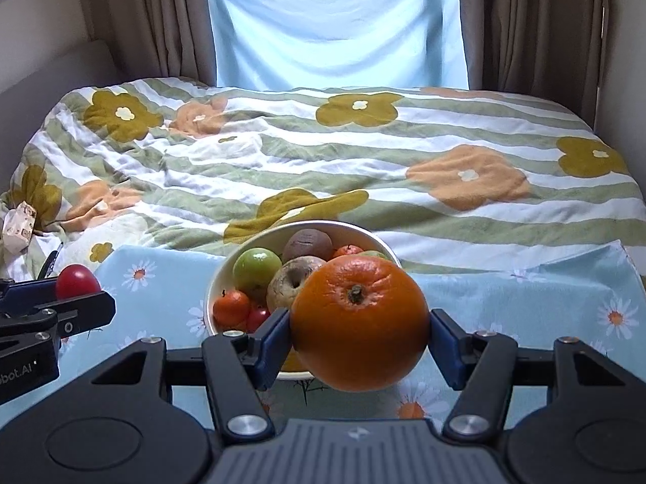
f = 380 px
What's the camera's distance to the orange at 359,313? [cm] Roughly 11.8 centimeters
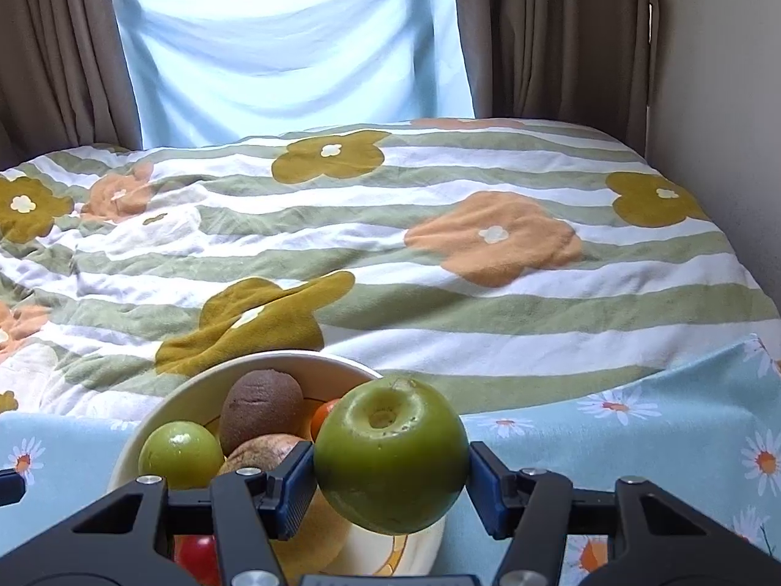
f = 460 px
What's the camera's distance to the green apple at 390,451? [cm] Roughly 11.6 centimeters
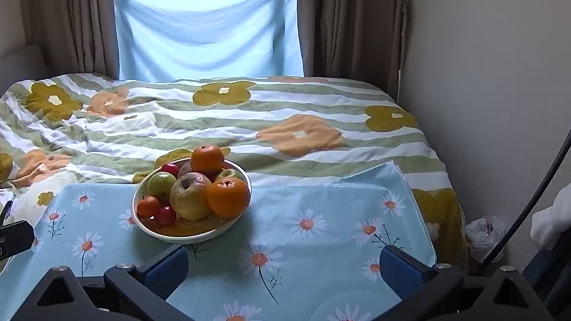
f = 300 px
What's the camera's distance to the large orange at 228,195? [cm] Roughly 39.9 centimeters
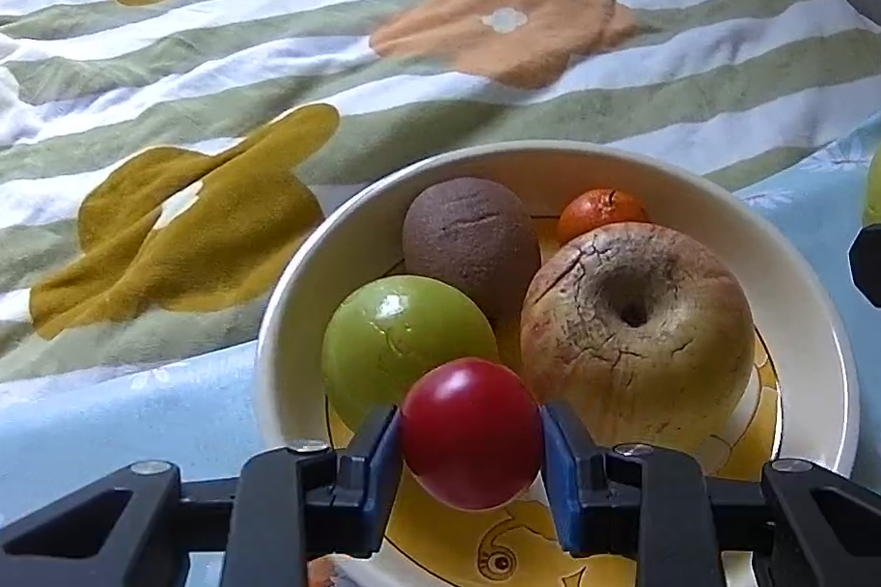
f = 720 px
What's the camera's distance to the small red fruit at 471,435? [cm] Roughly 13.6 centimeters
